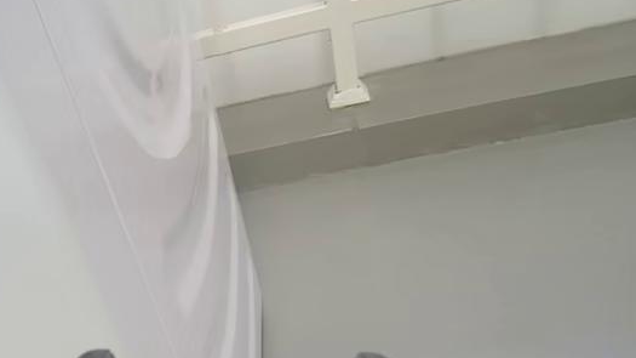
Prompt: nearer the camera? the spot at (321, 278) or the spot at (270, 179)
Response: the spot at (321, 278)

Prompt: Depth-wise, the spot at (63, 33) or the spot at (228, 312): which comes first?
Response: the spot at (63, 33)

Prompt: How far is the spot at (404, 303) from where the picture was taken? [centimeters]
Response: ~74.5 centimetres

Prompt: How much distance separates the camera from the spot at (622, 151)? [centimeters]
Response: ~98.6 centimetres

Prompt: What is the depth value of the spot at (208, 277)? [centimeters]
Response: ~46.3 centimetres

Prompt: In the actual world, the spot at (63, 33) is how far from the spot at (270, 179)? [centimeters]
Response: ~82.7 centimetres

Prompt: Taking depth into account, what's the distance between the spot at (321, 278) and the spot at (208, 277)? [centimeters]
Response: ~37.3 centimetres

